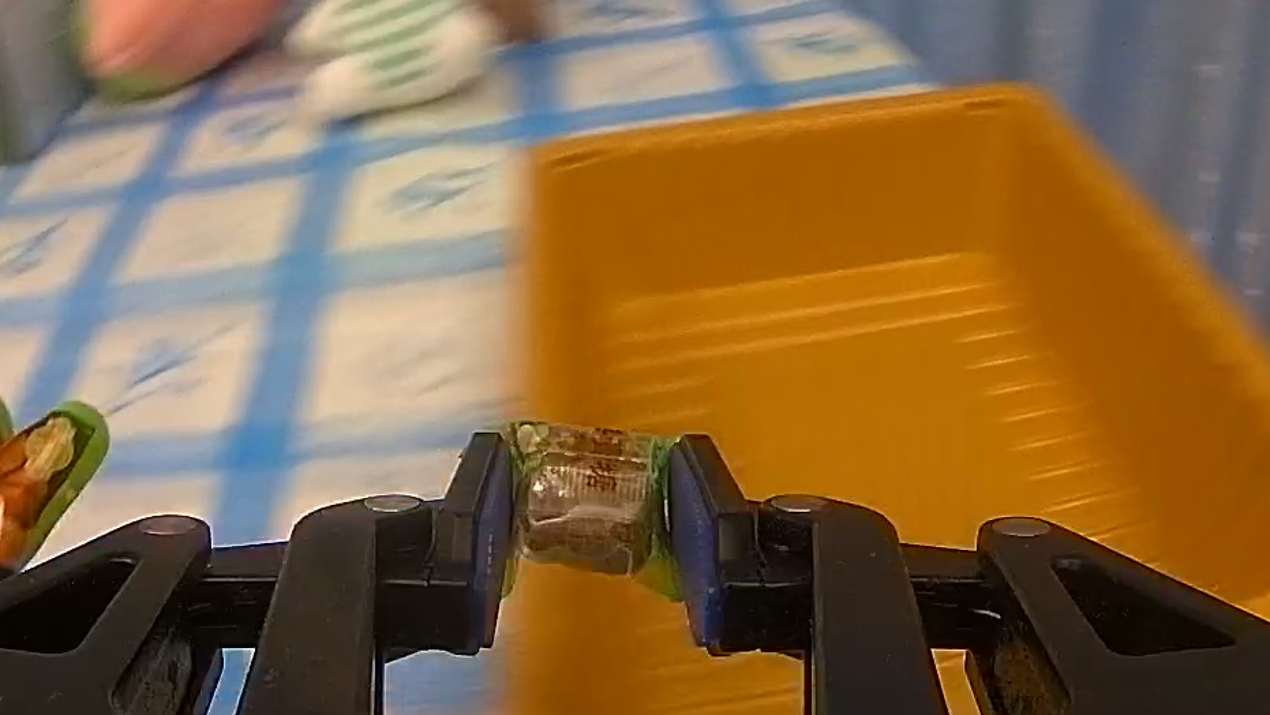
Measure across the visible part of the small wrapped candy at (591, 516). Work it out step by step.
True size ~ 1.9 cm
Edge pixels: (591, 429), (592, 573)
Size in pixels = sqrt((592 - 591)**2 + (573 - 429)**2) = 144 px
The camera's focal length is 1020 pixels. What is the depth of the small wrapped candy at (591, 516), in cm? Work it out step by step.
Depth = focal length * true size / size in pixels = 1020 * 1.9 / 144 = 13.5 cm
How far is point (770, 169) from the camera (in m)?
0.404
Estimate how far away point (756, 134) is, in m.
0.400
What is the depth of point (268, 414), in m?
0.388
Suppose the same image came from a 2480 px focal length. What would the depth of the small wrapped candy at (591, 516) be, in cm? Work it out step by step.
Depth = focal length * true size / size in pixels = 2480 * 1.9 / 144 = 32.7 cm
